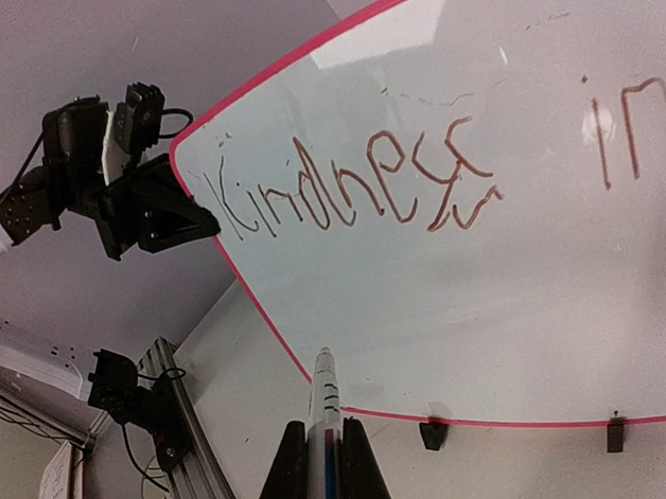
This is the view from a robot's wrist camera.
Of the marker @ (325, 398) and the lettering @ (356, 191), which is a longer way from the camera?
The lettering.
